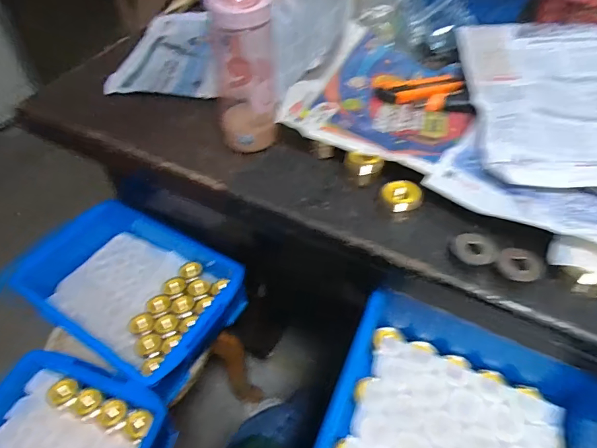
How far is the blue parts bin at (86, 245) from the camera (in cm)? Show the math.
Edges: (58, 229), (210, 343)
True span ~ 33.9 cm
Span in pixels = sqrt((210 - 58)**2 + (343 - 229)**2) = 190 px
Focal length ~ 410 px
Depth = focal length * true span / span in pixels = 410 * 33.9 / 190 = 73.2 cm
